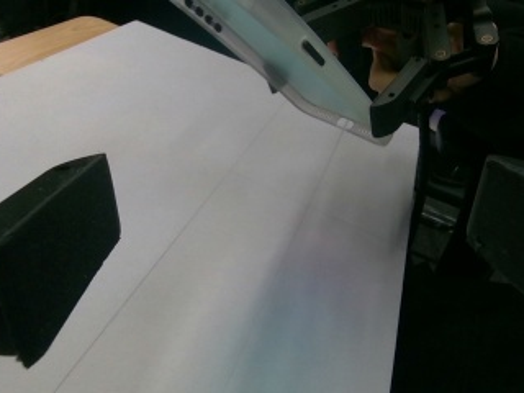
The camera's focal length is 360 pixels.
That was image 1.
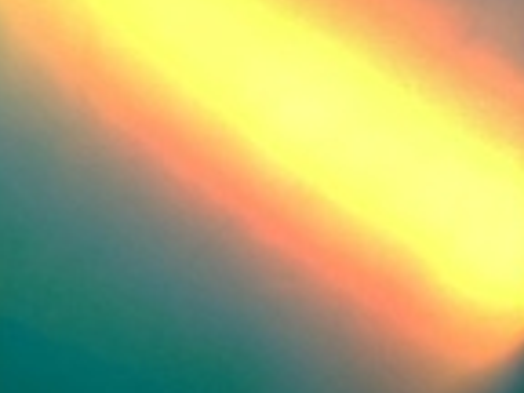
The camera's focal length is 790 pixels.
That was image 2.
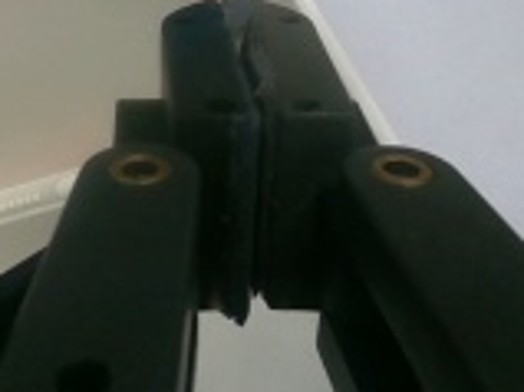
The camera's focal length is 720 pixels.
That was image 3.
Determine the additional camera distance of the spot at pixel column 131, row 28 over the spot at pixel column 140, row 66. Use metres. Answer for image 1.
0.078 meters

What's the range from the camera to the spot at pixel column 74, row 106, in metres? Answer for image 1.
0.411 meters

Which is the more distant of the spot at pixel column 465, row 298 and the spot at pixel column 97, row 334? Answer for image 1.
the spot at pixel column 465, row 298

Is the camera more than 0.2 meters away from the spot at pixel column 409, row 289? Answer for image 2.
no

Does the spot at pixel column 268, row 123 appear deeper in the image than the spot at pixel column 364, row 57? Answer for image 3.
no

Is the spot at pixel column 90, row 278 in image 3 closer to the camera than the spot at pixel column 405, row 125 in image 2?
yes

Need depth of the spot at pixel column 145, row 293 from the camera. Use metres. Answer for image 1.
0.270 meters

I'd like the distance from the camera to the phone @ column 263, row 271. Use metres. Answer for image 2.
0.082 meters

